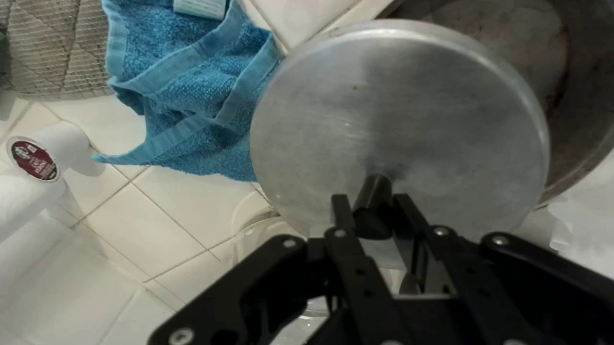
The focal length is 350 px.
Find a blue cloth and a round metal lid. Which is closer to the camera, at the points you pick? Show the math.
Blue cloth: at (192, 96), depth ~ 23.2 cm
Round metal lid: at (397, 115), depth ~ 15.8 cm
Comparison: 15.8 < 23.2
Answer: round metal lid
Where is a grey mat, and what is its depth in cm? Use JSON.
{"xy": [57, 48], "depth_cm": 28.0}
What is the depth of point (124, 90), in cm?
26.7
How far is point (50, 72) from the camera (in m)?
0.292
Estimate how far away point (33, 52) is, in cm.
28.4
